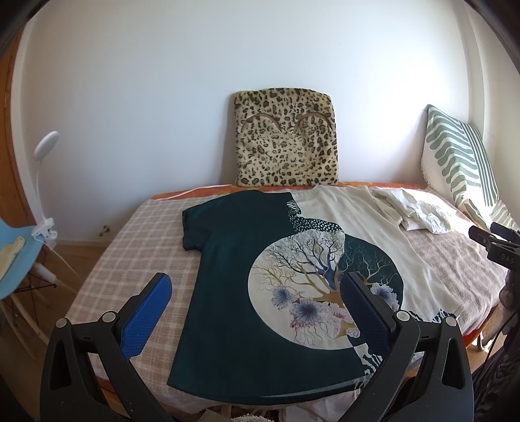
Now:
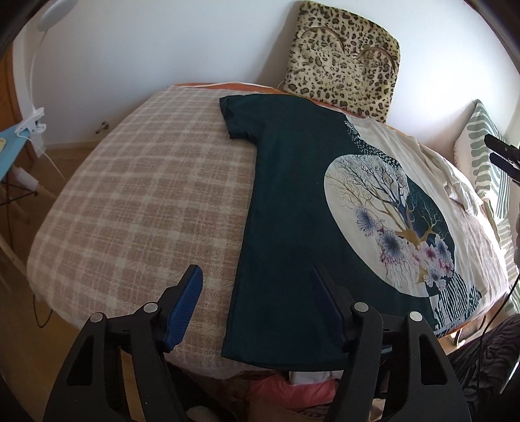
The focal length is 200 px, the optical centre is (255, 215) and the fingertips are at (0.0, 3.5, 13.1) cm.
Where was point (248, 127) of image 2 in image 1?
[198, 238]
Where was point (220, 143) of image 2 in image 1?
[179, 255]
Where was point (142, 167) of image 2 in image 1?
[130, 278]
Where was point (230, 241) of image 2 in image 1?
[178, 324]
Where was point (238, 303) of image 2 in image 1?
[178, 357]
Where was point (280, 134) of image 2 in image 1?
[221, 239]
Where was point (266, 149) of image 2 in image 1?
[207, 257]
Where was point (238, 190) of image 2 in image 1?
[186, 291]
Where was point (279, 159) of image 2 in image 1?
[216, 262]
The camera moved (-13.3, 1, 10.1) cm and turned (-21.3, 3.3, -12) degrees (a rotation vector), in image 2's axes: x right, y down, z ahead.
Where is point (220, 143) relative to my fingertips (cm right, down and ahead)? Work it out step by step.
Match in image 1: (179, 255)
Lens distortion: too large to triangulate
Estimated depth ≈ 29.0 cm
Right of the camera ≈ -5.5 cm
Down from the camera ≈ -11.1 cm
From the fingertips = (right, down, depth) - fingertips = (-5.5, -11.1, 29.0) - (0.0, 3.5, 13.1) = (-5.5, -14.6, 15.9) cm
Between the fingers? no
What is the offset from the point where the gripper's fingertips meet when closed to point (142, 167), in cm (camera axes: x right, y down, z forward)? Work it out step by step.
Match in image 1: (130, 278)
Lens distortion: too large to triangulate
Estimated depth ≈ 24.0 cm
Right of the camera ≈ -15.8 cm
Down from the camera ≈ -6.7 cm
From the fingertips = (right, down, depth) - fingertips = (-15.8, -6.7, 24.0) - (0.0, 3.5, 13.1) = (-15.8, -10.2, 10.9) cm
Between the fingers? no
